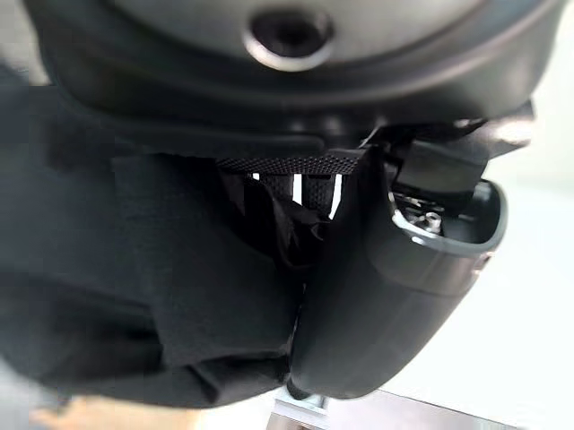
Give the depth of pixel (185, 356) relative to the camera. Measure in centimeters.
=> 7
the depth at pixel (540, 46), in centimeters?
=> 5
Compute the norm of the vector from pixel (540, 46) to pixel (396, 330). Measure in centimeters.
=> 7
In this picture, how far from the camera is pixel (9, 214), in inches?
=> 3
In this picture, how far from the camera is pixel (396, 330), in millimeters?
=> 73
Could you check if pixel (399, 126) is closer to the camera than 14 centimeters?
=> Yes.
